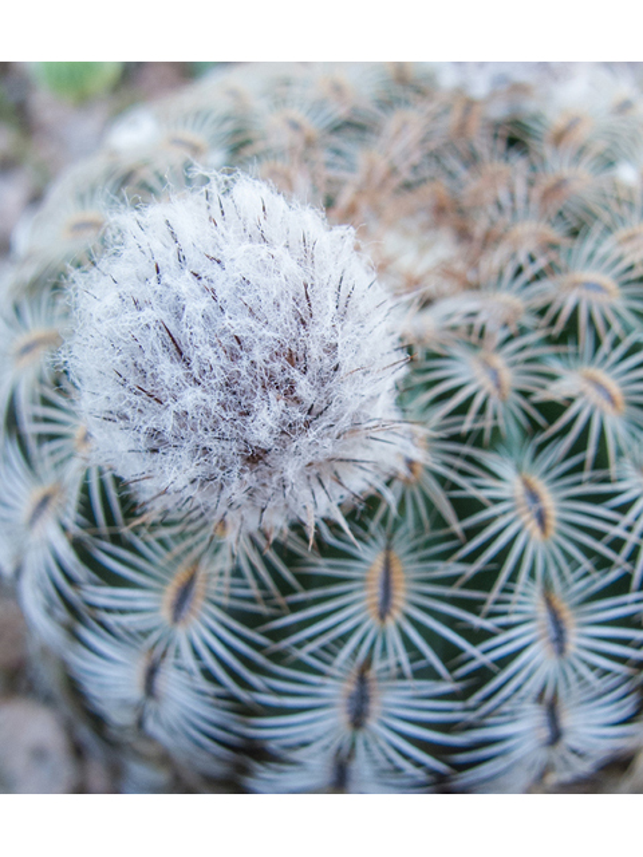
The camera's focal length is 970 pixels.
Query: How wide must the gripper open to fit around the white woolly crown?
Result: 1.7 centimeters
